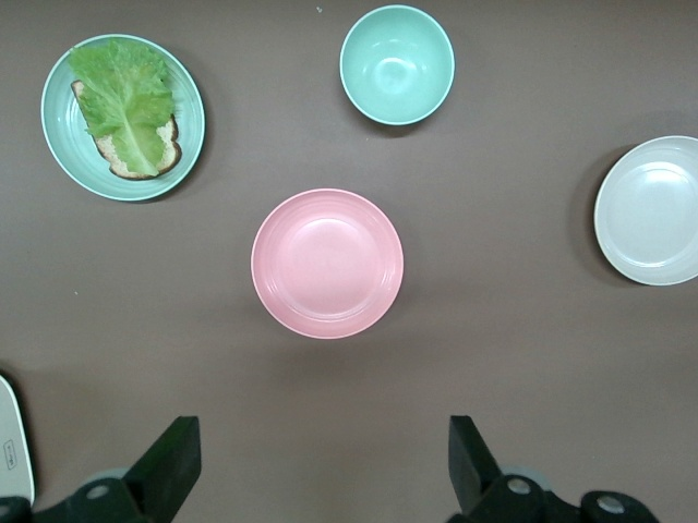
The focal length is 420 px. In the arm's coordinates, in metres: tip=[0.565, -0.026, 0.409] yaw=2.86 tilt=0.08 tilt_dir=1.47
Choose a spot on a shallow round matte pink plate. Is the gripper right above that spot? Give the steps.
Shallow round matte pink plate: at (328, 250)
Going straight down, the gripper lands at: (340, 262)
Offset right in the image ≈ -0.015 m
Offset up in the image ≈ 0.017 m
Image right, in the arm's axes = (cos(yaw), sin(yaw)) = (cos(2.86), sin(2.86)) = (-0.961, 0.278)
Image up, in the arm's axes = (-sin(yaw), cos(yaw)) = (-0.278, -0.961)
Move = offset right * image right + offset up * image up = -0.015 * (-0.961, 0.278) + 0.017 * (-0.278, -0.961) = (0.010, -0.021) m
New position = tip + move = (0.565, -0.026) + (0.010, -0.021) = (0.575, -0.047) m
Distance to move = sqrt(0.010^2 + (-0.021)^2) = 0.023 m
Lined up (within 0.02 m)? 0.023 >= 0.02, so no
